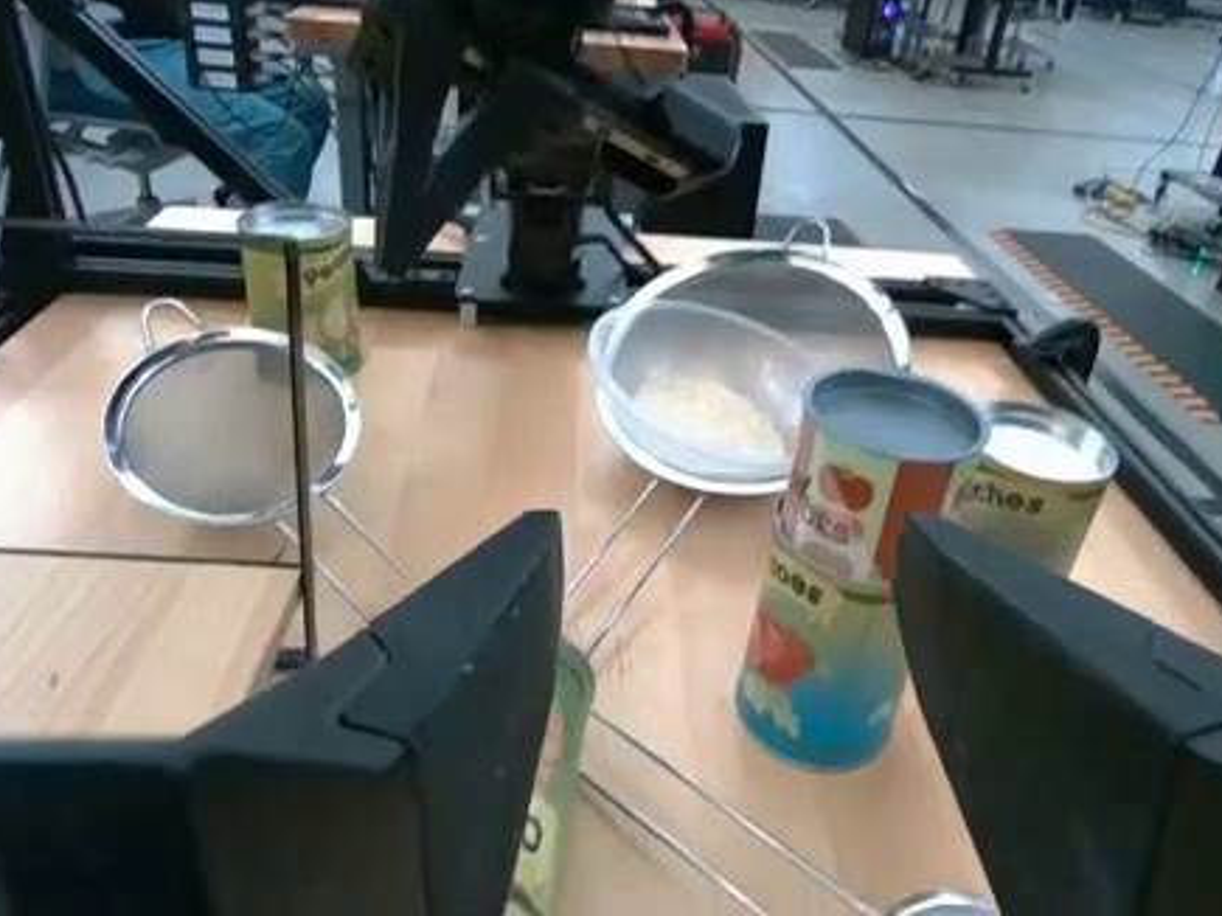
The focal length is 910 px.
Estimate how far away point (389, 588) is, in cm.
42.9
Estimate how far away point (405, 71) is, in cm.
27.3
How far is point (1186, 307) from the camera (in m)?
3.475
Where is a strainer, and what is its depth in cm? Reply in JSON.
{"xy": [759, 316], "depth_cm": 59.3}
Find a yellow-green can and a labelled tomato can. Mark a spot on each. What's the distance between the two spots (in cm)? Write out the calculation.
Yellow-green can: pixel (324, 257), depth ≈ 54.8 cm
Labelled tomato can: pixel (891, 439), depth ≈ 31.1 cm
Difference across the image ≈ 29.9 cm
Depth difference = 54.8 - 31.1 = 23.7 cm
Total distance = sqrt(difference across the image^2 + depth difference^2) = sqrt(29.9^2 + 23.7^2) = 38.2 cm
